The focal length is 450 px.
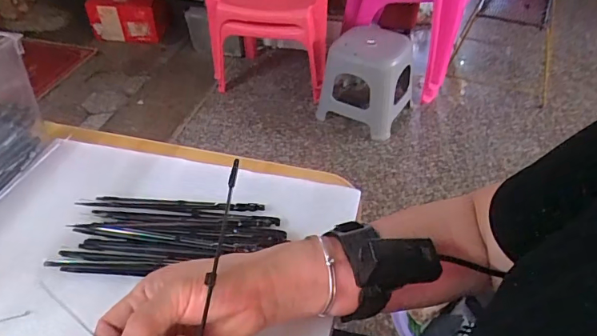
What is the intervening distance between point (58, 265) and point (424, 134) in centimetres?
149.4

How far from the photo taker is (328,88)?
168.2 cm

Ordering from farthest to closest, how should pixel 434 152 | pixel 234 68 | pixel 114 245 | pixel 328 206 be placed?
pixel 234 68, pixel 434 152, pixel 328 206, pixel 114 245

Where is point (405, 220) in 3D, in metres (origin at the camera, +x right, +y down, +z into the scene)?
(0.094, 0.046, 0.391)

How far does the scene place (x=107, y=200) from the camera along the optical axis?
0.46m

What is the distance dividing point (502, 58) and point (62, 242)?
6.977 ft

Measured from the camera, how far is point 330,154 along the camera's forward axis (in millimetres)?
1631

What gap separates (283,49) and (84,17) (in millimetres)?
1131

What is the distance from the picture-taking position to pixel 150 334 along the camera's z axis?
0.28 m

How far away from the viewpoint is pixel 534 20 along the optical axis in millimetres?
1884

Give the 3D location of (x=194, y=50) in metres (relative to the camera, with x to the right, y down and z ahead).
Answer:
(-0.518, -0.585, 2.214)

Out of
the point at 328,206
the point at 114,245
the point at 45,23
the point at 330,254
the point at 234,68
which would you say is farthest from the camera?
the point at 45,23

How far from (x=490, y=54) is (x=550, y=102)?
0.39m

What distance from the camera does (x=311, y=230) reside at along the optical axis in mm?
437

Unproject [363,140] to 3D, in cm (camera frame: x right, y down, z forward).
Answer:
(24.4, -10.3, 167.0)

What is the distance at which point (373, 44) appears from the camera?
1.61m

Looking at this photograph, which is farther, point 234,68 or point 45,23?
point 45,23

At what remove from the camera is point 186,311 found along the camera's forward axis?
0.29 m

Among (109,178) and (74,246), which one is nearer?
(74,246)

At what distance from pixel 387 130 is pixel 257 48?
850 millimetres

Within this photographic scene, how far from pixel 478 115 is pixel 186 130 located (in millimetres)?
1170

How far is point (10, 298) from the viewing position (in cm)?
38.1

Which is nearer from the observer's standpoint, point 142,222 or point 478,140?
point 142,222
